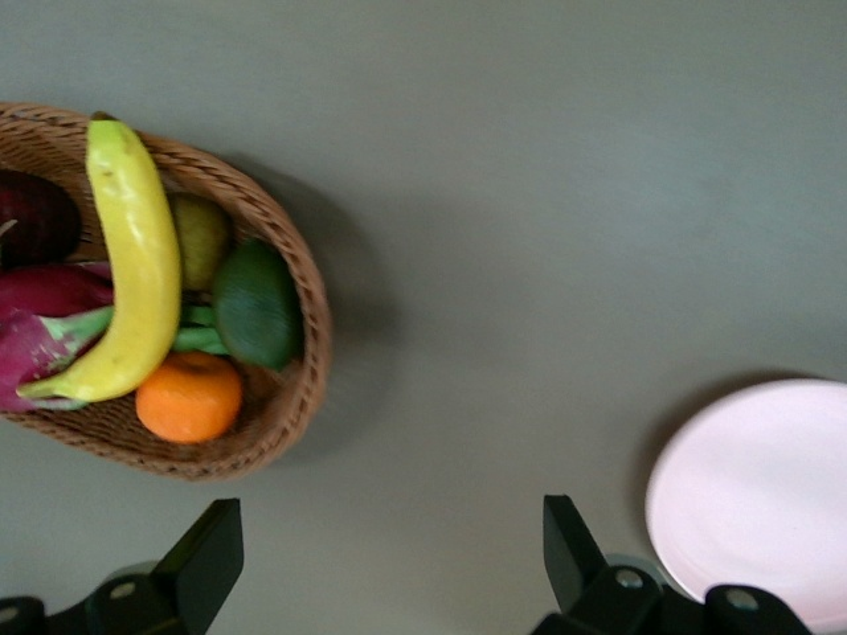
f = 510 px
> Measure how far the pink plate at (762, 490) is from the gripper's fingertips.
Options: 34.6 cm | 18.6 cm
34.6 cm
